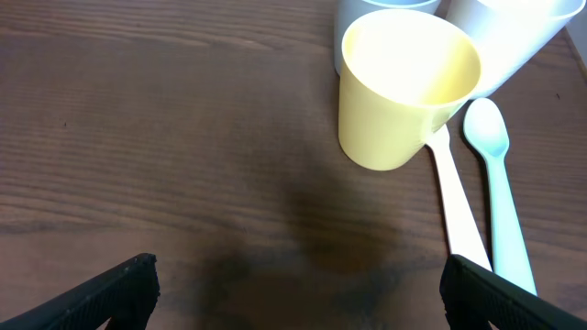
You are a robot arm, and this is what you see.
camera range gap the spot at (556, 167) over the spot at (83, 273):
45 mm
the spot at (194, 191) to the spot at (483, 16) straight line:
223 mm
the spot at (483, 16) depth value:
189 mm
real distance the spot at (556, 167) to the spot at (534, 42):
95 mm
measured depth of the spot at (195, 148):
224 mm
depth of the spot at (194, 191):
207 mm
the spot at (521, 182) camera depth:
215 mm
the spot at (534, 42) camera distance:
195 mm
